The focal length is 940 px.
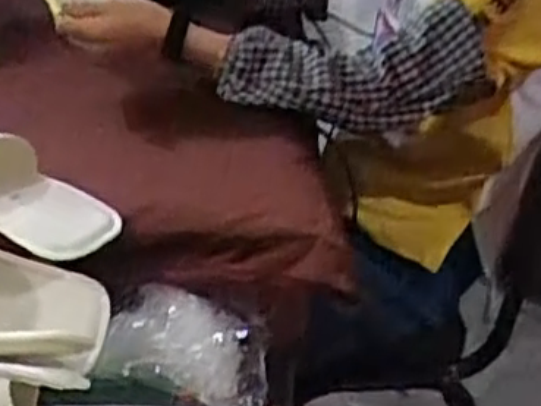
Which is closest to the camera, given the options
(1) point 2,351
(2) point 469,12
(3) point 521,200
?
(1) point 2,351

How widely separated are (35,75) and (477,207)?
561 mm

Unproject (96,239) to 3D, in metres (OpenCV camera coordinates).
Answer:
(-0.139, 0.030, 0.745)

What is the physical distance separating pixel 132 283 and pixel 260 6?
2.399ft

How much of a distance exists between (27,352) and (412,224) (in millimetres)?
653

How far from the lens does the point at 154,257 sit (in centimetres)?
76.0

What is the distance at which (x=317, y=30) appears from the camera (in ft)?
4.619

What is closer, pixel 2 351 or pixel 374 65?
pixel 2 351

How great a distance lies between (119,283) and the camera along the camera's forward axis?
29.85 inches

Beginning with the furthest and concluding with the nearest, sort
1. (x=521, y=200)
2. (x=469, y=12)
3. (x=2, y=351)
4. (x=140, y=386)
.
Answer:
(x=521, y=200), (x=469, y=12), (x=140, y=386), (x=2, y=351)

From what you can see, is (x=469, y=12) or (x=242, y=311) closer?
(x=242, y=311)

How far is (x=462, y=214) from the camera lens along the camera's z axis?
1202mm

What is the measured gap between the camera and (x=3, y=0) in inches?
48.61

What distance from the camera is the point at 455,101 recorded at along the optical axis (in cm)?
104.4

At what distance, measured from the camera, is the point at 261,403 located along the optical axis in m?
0.727

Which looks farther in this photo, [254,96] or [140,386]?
[254,96]

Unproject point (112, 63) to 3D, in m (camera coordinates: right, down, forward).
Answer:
(-0.175, -0.155, 1.031)

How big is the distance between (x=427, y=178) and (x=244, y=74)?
0.940 feet

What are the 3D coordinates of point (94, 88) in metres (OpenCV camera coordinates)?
(-0.202, -0.132, 1.068)

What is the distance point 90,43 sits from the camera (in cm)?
99.2

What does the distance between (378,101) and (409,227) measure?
0.246 m

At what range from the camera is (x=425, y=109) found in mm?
1042

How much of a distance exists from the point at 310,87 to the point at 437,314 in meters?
0.425
